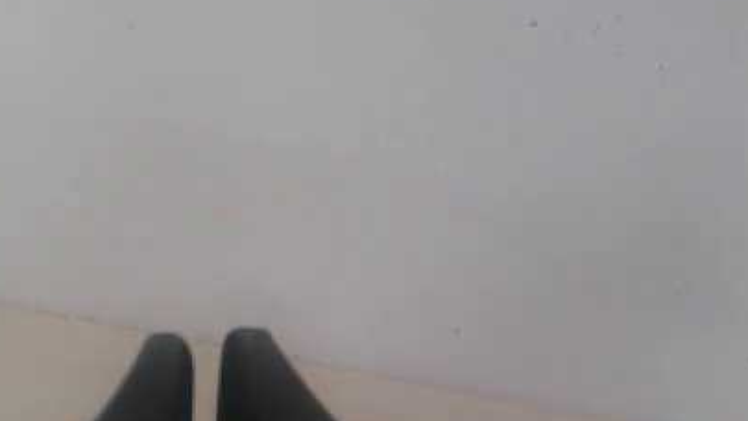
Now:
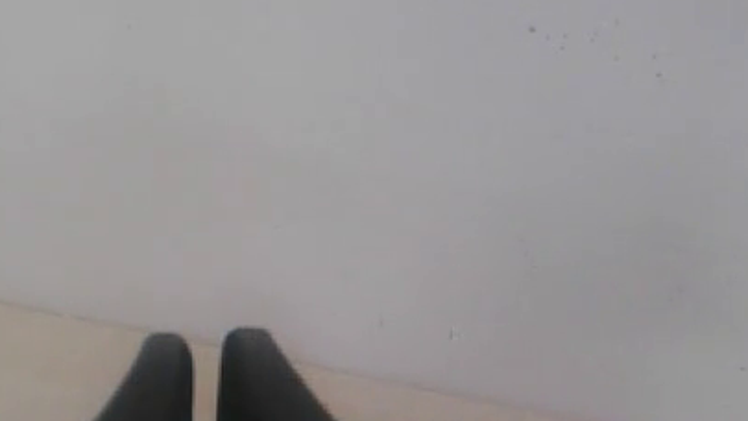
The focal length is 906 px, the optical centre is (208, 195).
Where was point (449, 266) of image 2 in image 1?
[454, 263]
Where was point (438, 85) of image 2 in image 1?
[440, 82]
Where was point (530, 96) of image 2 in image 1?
[533, 92]
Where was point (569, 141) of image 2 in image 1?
[573, 136]
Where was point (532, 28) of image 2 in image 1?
[534, 23]
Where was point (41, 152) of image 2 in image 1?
[44, 154]
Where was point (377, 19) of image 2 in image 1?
[378, 16]
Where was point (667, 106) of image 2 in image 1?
[670, 99]
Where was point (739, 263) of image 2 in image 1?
[745, 256]
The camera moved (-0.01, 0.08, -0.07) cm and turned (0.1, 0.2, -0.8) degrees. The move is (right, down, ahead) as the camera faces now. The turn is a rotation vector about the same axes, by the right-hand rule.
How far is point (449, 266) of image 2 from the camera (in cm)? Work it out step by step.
Match in image 1: (454, 263)
Lens distortion: small
Corrected for the turn = (454, 263) rotated by (-0.1, -0.2, 0.8) degrees = (450, 268)
Parallax in y = 268 − 266 = 2 px, too small to triangulate
Estimated depth ≈ 67.3 cm
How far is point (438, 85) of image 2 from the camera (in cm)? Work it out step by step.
Match in image 1: (440, 82)
Lens distortion: small
Corrected for the turn = (440, 82) rotated by (-0.1, -0.2, 0.8) degrees = (438, 87)
Parallax in y = 87 − 85 = 2 px, too small to triangulate
Estimated depth ≈ 62.9 cm
